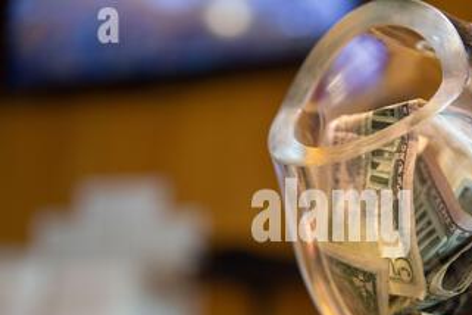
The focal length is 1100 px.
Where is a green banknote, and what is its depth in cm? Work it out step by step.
Position in the image: (388, 178)
Opposite edges: (368, 112), (410, 296)
Size in pixels = √((410 − 368)² + (296 − 112)²) = 189 px
Real size ≈ 10.9 cm
Distance = focal length × real size ÷ size in pixels = 1100 × 10.9 ÷ 189 = 63.4 cm
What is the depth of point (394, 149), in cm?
62.3
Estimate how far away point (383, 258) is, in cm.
64.3
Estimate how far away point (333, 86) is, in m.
0.71
